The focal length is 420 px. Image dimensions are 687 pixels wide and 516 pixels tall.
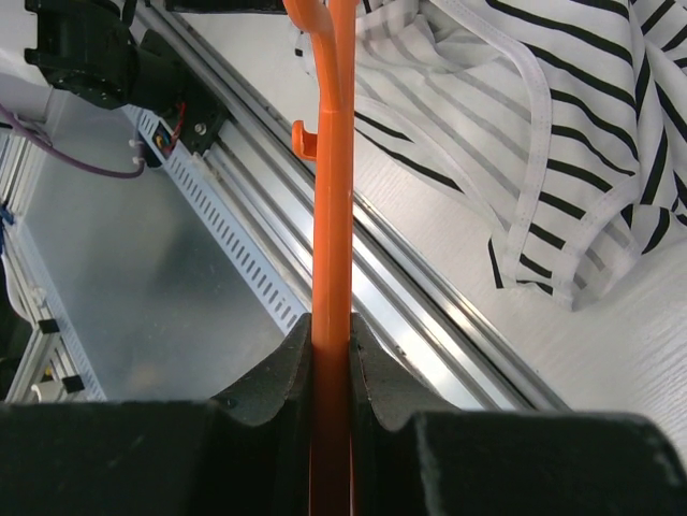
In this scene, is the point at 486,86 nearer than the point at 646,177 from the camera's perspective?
No

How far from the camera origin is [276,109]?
16.67 inches

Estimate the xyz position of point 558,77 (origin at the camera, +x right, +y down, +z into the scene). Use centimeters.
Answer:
(12.6, -10.7, 24.3)

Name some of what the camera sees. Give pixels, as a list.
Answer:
- hanger (332, 161)

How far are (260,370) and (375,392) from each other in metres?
0.027

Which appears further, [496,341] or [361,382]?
[496,341]

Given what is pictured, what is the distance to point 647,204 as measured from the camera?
0.235m

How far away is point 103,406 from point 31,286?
3.070 feet

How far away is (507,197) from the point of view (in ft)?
0.833

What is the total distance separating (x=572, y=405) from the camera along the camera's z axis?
27.9 centimetres

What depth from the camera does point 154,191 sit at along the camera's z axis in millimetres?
547

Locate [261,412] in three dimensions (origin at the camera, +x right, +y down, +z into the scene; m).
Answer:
(-0.013, 0.024, 0.067)

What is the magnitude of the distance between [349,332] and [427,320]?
0.234 meters

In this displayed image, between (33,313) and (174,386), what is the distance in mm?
441

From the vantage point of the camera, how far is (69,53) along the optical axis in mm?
380

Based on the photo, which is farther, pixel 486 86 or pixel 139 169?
pixel 139 169

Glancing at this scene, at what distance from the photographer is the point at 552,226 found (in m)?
0.239

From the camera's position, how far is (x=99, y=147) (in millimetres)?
629
